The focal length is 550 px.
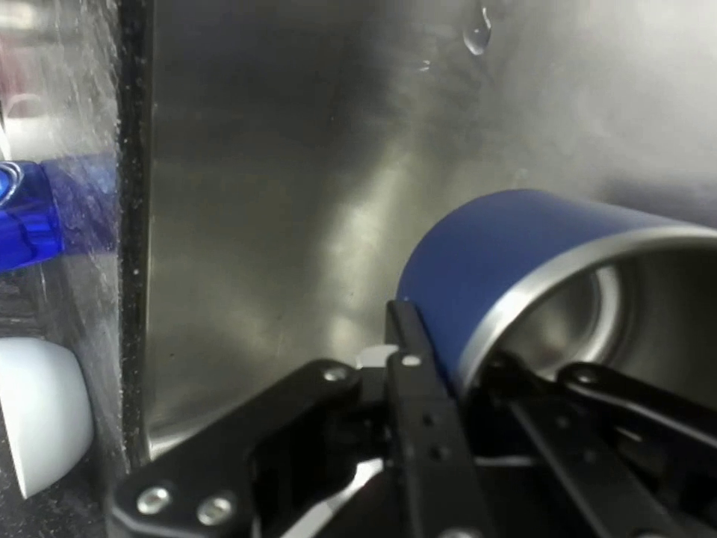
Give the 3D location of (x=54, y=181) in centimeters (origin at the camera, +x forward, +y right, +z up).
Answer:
(37.3, -21.3, 6.2)

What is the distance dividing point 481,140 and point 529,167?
3.1 centimetres

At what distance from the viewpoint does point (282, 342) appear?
392mm

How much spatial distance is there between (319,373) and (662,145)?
165 millimetres

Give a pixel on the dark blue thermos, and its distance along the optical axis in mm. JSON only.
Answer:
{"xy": [514, 232], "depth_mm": 145}

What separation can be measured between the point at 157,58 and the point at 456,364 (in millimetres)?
179

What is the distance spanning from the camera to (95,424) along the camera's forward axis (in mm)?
418

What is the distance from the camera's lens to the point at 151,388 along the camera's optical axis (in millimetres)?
335

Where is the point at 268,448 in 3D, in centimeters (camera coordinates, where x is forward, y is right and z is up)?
(9.6, -1.6, -3.2)

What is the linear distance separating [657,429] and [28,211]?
0.40m

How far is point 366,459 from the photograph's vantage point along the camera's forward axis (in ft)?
0.41

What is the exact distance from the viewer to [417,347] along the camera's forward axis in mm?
136

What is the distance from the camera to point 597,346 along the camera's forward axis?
214 mm

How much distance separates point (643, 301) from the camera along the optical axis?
19.7 centimetres

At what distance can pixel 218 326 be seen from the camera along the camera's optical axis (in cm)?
34.2

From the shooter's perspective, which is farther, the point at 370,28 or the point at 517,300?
the point at 370,28

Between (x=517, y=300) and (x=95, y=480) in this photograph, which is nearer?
(x=517, y=300)

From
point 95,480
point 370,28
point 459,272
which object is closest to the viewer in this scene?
point 459,272
